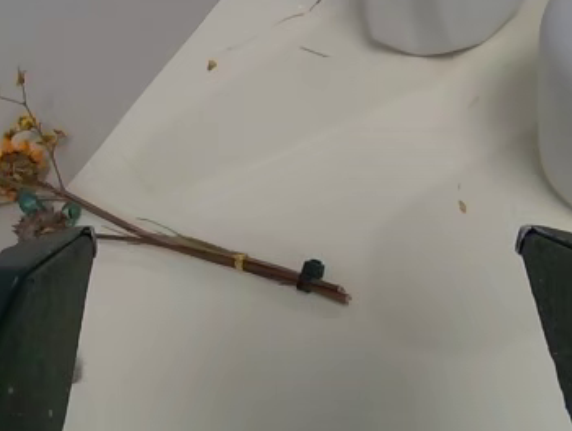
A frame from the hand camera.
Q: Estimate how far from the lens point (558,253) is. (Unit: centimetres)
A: 9.5
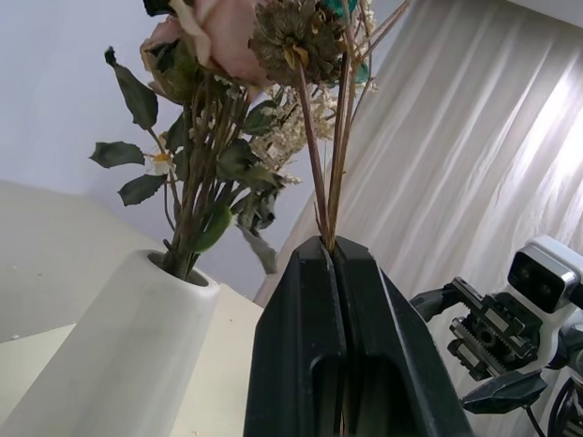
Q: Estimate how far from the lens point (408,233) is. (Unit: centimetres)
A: 152.0
